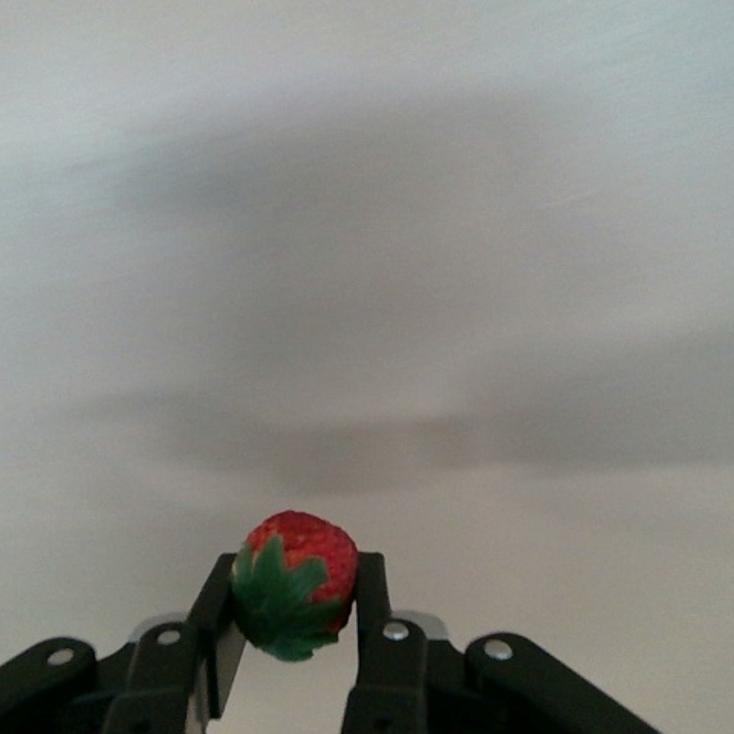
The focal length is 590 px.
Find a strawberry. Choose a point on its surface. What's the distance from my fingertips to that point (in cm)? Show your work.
Where the fingertips would meet: pixel (299, 584), depth ~ 16.4 cm
Strawberry: pixel (295, 566), depth ~ 12.8 cm
Ahead = object depth - fingertip depth = 12.8 - 16.4 = -3.6 cm
Right of the fingertips ~ 0.1 cm
Down from the fingertips ~ -1.7 cm
Total distance = sqrt(ahead**2 + right**2 + down**2) = sqrt((-3.6)**2 + 0.1**2 + (-1.7)**2) = 4.0 cm
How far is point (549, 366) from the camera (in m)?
0.195
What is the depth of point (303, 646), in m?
0.130
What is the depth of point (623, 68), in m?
0.156
